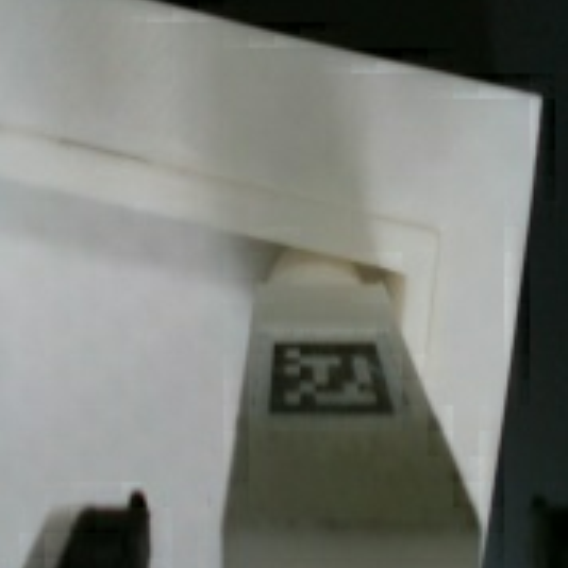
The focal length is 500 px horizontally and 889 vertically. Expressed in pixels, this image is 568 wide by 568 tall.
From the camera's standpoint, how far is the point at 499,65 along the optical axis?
13.9 cm

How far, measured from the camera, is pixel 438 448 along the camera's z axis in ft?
0.207

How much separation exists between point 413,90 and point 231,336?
67 millimetres

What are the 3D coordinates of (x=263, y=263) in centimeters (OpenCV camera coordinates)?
(-0.6, -0.3, 14.8)

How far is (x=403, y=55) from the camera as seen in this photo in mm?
140

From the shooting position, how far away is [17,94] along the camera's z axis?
0.117 metres

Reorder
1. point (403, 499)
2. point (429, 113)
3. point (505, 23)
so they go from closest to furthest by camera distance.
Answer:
point (403, 499), point (429, 113), point (505, 23)

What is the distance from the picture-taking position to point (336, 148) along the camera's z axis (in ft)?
0.383

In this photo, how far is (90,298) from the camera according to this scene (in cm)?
15.1

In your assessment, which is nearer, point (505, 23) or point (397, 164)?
point (397, 164)

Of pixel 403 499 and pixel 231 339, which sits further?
pixel 231 339

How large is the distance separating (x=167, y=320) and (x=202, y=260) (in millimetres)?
15

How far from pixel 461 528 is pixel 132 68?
8.9 cm

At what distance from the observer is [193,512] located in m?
0.160

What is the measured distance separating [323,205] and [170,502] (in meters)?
0.078

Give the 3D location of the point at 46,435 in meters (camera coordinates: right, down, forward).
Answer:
(-0.072, 0.026, 0.158)

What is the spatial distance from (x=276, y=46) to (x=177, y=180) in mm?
29

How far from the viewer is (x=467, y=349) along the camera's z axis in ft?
0.403

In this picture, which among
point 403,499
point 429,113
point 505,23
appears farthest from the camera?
point 505,23

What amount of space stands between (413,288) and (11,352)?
4.64 inches

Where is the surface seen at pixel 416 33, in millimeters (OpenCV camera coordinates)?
(37, -39, 139)

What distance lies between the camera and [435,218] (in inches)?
4.67

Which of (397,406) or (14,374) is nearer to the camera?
(397,406)
